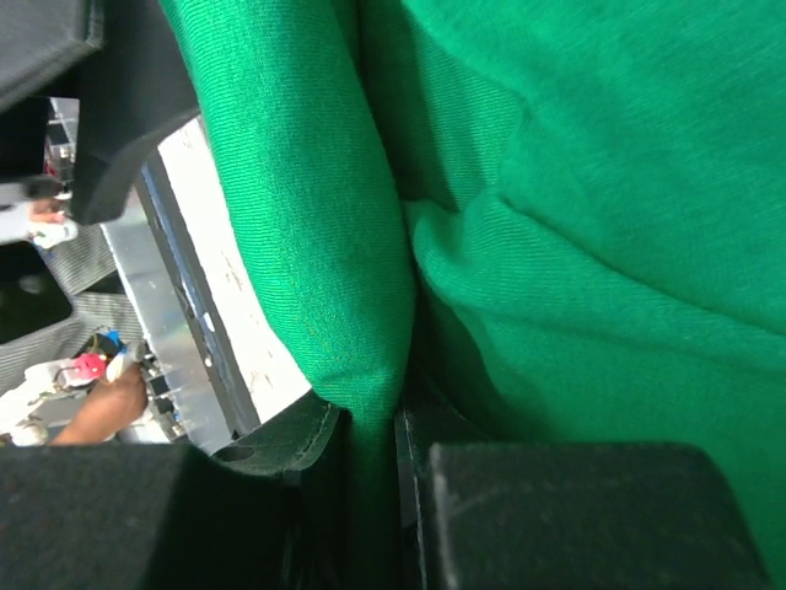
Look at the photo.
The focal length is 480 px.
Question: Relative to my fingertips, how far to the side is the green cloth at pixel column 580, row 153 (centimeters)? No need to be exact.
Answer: 3 right

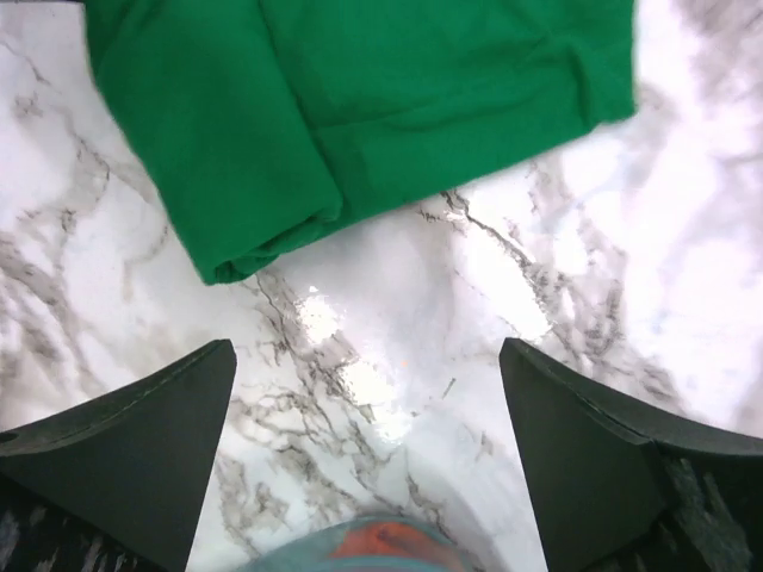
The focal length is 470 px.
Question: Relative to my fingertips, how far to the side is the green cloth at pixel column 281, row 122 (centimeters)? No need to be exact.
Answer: 4 left

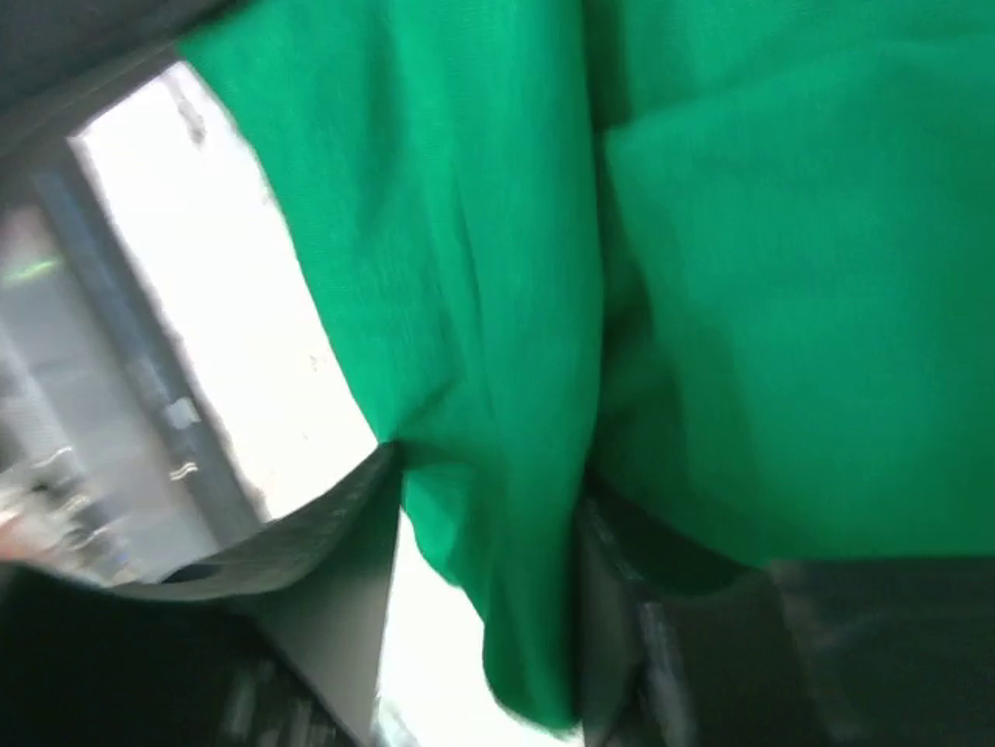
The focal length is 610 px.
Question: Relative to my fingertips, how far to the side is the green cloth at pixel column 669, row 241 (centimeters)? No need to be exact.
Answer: 3 right

